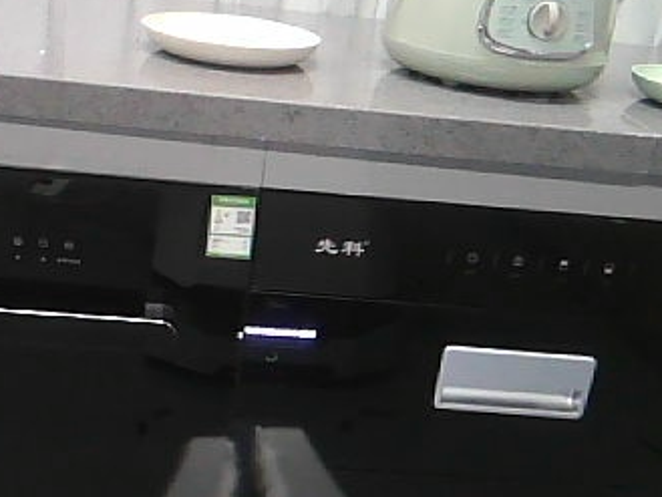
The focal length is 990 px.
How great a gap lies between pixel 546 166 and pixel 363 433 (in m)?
0.34

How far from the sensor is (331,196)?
0.98m

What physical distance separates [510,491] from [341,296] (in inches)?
12.50

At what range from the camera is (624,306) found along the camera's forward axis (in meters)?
1.08

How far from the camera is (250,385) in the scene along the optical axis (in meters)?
1.05

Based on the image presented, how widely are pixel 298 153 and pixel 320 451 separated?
0.34 meters

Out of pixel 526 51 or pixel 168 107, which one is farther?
pixel 526 51

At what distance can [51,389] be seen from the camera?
1012mm

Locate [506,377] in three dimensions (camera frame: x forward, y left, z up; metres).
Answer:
(1.090, -0.186, -0.138)

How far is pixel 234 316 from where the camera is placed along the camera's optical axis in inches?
40.07

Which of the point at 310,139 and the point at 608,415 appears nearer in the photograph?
the point at 310,139

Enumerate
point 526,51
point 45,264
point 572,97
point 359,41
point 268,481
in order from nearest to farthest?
point 268,481 < point 45,264 < point 526,51 < point 572,97 < point 359,41

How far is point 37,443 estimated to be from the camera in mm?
1034

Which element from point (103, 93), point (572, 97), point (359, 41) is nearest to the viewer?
point (103, 93)

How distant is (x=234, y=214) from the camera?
0.98 metres

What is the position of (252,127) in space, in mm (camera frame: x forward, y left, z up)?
(937, 73, 114)

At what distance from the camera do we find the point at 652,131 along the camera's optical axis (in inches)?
39.59

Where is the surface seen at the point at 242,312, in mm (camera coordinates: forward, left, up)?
(1017, 90, -66)

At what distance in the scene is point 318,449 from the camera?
1092 mm

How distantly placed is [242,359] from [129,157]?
0.805 feet

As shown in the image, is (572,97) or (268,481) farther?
(572,97)

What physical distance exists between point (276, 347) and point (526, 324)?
0.860 ft

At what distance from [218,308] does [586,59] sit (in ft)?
1.51
